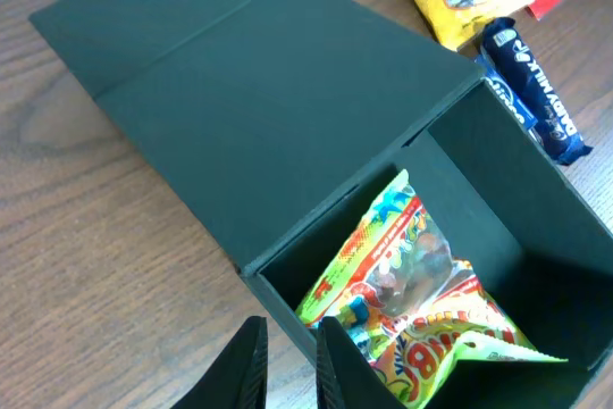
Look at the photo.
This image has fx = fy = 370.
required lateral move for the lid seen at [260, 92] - Left.
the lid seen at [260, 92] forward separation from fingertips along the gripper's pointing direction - 18 centimetres.
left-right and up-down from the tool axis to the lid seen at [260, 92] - Left by 2 centimetres, then up by 3 centimetres.
